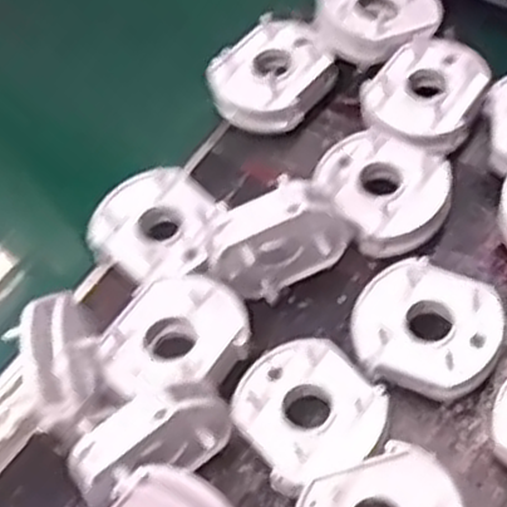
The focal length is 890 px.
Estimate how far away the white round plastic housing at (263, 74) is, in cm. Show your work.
Endpoints: (224, 119), (318, 34)
Actual size: about 7.6 cm
Size in pixels = sqrt((318 - 224)^2 + (119 - 34)^2) = 127 px
Distance = focal length * actual size / size in pixels = 890 * 7.6 / 127 = 53.3 cm
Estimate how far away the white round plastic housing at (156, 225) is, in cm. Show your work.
Endpoints: (196, 180), (122, 273)
Actual size: about 6.4 cm
Size in pixels = sqrt((196 - 122)^2 + (273 - 180)^2) = 119 px
Distance = focal length * actual size / size in pixels = 890 * 6.4 / 119 = 47.9 cm
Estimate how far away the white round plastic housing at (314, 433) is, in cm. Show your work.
Endpoints: (263, 459), (383, 386)
Actual size: about 6.7 cm
Size in pixels = sqrt((383 - 263)^2 + (459 - 386)^2) = 140 px
Distance = focal length * actual size / size in pixels = 890 * 6.7 / 140 = 42.6 cm
